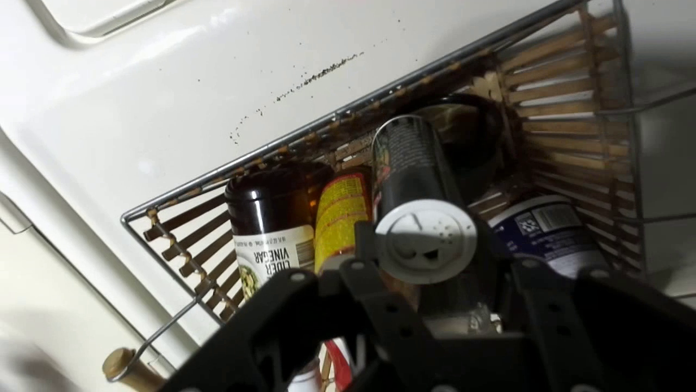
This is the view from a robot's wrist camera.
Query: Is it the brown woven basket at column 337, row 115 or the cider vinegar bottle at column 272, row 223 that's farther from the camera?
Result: the cider vinegar bottle
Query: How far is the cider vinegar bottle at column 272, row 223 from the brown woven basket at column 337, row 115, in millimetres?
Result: 104 mm
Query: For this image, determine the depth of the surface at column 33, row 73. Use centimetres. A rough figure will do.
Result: 31 cm
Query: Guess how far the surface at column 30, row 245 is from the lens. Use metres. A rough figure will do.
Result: 0.38 m
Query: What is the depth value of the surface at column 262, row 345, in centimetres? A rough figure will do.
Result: 9 cm
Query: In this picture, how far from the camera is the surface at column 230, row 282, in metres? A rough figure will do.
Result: 0.34 m
